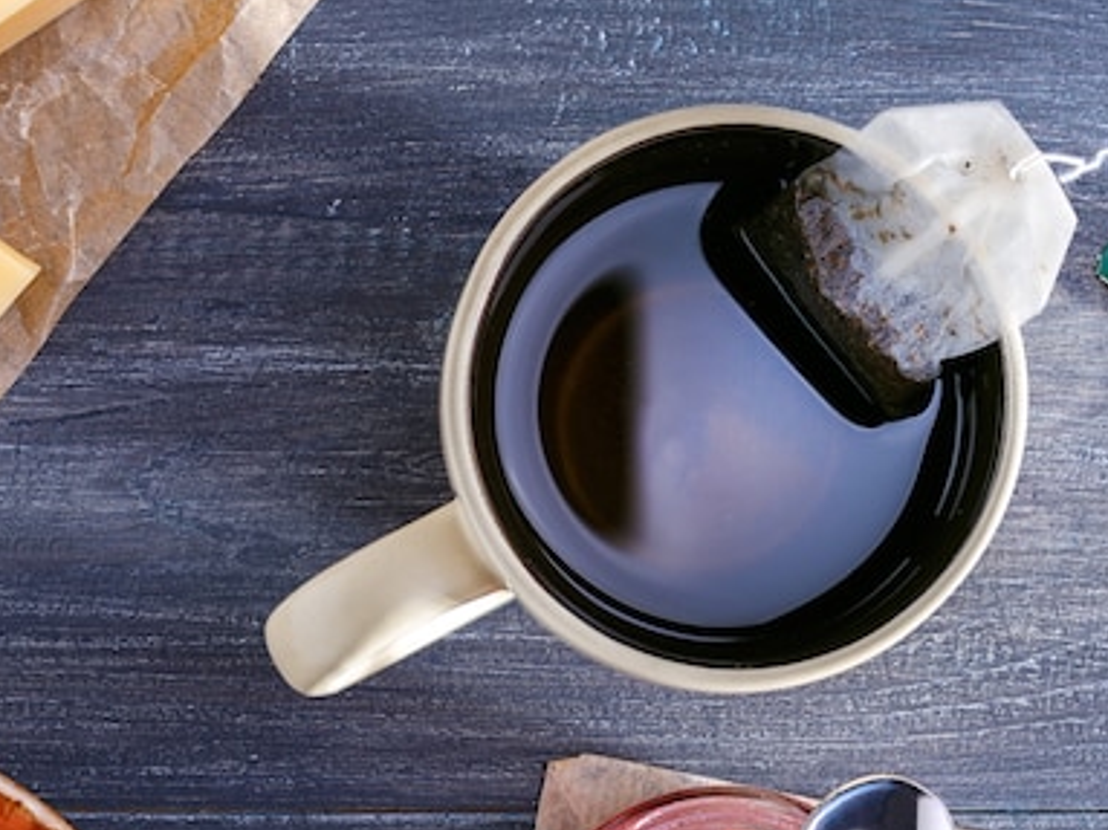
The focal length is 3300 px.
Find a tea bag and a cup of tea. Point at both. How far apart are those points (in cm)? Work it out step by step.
Tea bag: pixel (898, 253), depth ≈ 49.5 cm
Cup of tea: pixel (666, 446), depth ≈ 51.6 cm
Offset across the image ≈ 4.3 cm
Depth offset = 51.6 - 49.5 = 2.1 cm
Distance = sqrt(offset across the image^2 + depth offset^2) = sqrt(4.3^2 + 2.1^2) = 4.8 cm
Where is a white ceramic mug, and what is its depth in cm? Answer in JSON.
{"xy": [556, 579], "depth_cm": 49.6}
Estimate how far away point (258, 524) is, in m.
0.556
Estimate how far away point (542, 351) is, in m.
0.513
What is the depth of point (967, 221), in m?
0.489
